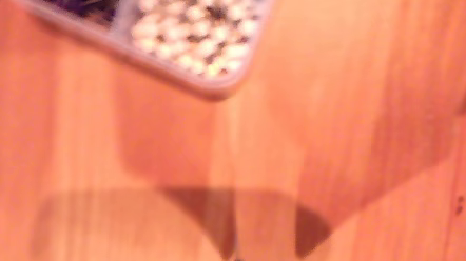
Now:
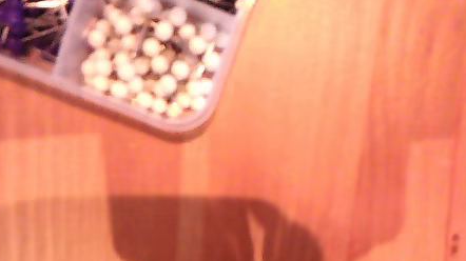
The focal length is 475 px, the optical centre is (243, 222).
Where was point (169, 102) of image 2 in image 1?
[207, 63]
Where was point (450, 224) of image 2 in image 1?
[456, 186]
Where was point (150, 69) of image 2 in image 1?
[191, 34]
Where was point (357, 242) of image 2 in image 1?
[370, 199]
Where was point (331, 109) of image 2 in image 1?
[353, 76]
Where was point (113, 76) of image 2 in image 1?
[159, 38]
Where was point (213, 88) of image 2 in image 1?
[247, 53]
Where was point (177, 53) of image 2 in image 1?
[217, 18]
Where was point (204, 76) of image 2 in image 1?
[239, 40]
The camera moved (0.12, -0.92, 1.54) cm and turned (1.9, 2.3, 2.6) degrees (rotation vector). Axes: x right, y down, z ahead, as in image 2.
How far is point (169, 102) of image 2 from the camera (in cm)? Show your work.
In image 1: (207, 63)
Lens distortion: small
Without the rotation = (207, 63) rotated by (-1.9, -2.3, -2.6) degrees = (181, 82)
Parallax in y = 82 - 102 = -20 px
Pixels from centre = 82 - 222 = -140 px
Depth = (focal length * move down - pixels from centre * move ahead) / parallax = (475 * (-0.92) - (-140) * 1.54) / (-20) = (-437 - (-215.6)) / (-20) = -221.4 / (-20) = 11.1 cm
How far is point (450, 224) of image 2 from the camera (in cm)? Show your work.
In image 1: (456, 186)
Lens distortion: small
Without the rotation = (456, 186) rotated by (-1.9, -2.3, -2.6) degrees = (432, 193)
Parallax in y = 193 - 224 = -31 px
Pixels from centre = 193 - 222 = -29 px
Depth = (focal length * move down - pixels from centre * move ahead) / parallax = (475 * (-0.92) - (-29) * 1.54) / (-31) = (-437 - (-44.66)) / (-31) = -392.34 / (-31) = 12.7 cm
